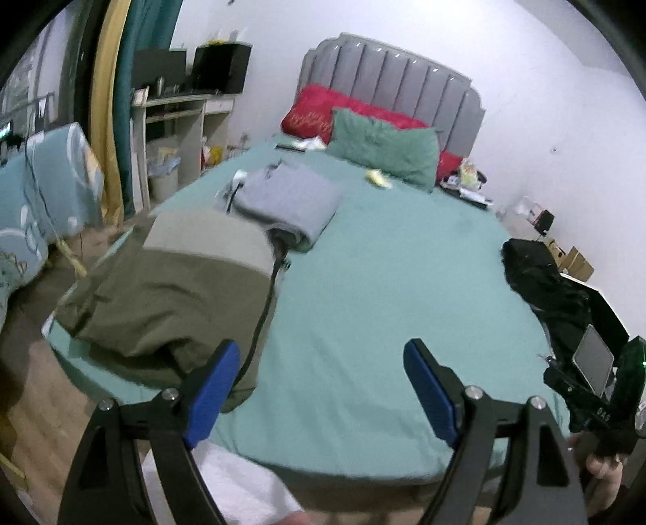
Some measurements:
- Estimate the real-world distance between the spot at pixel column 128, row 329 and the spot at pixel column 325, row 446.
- 0.285 metres
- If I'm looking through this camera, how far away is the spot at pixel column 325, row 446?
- 0.266 metres
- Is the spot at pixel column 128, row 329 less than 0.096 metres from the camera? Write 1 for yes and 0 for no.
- 0
